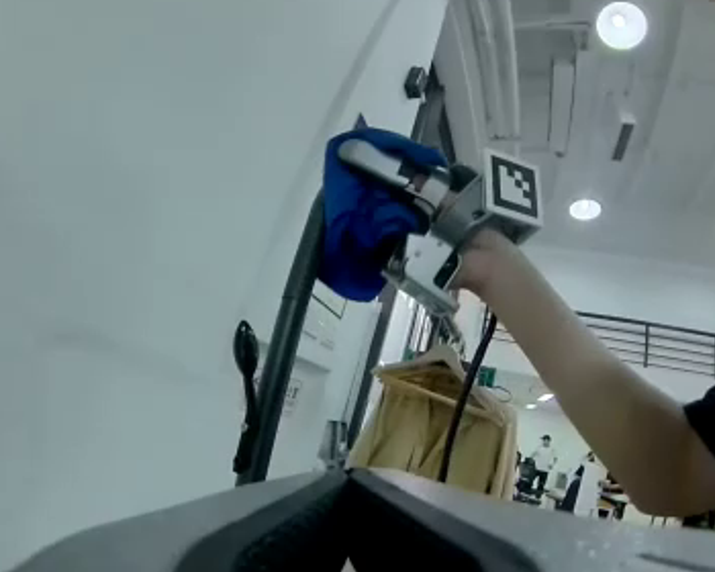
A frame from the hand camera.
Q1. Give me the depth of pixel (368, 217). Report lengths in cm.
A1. ~28.6 cm

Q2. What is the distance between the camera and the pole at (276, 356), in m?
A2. ~0.247 m

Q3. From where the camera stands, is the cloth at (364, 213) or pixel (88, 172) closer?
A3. the cloth at (364, 213)

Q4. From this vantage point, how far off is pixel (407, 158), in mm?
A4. ~263 mm

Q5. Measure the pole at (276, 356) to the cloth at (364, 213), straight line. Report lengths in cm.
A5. ~15.2 cm

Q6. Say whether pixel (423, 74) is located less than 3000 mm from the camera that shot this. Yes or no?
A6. yes

